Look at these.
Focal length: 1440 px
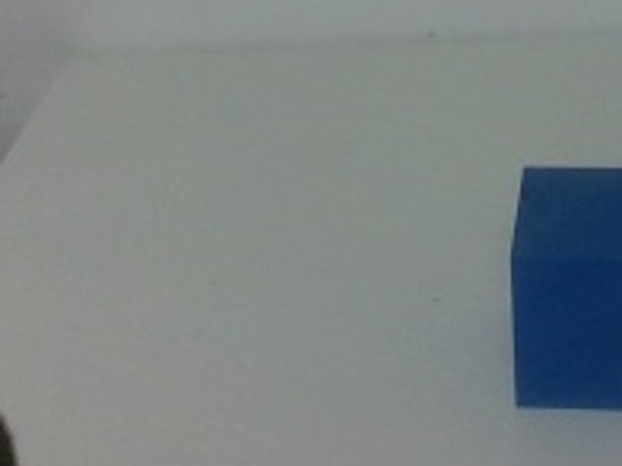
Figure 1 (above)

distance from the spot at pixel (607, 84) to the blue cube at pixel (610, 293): 23cm
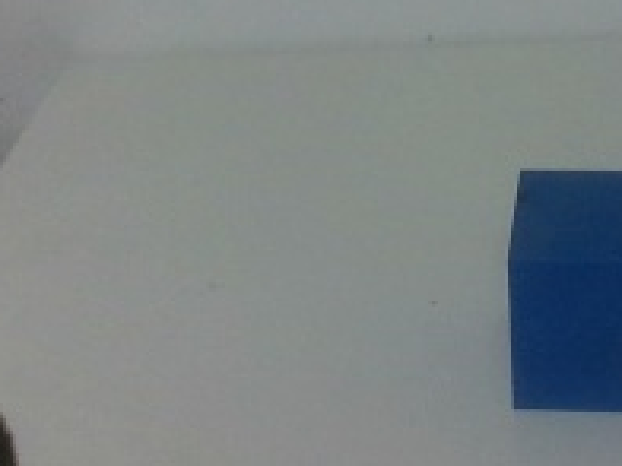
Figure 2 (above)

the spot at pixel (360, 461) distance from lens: 41cm
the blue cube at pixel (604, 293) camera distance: 39cm
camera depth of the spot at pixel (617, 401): 41cm
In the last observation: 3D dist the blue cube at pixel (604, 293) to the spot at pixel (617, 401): 4cm
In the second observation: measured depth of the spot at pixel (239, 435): 42cm
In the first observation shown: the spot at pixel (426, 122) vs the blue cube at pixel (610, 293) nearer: the blue cube at pixel (610, 293)
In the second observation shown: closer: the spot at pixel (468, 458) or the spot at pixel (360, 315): the spot at pixel (468, 458)
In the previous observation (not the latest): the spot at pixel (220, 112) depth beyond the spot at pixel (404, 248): 12cm
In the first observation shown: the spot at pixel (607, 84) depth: 60cm
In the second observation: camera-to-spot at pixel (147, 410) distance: 44cm
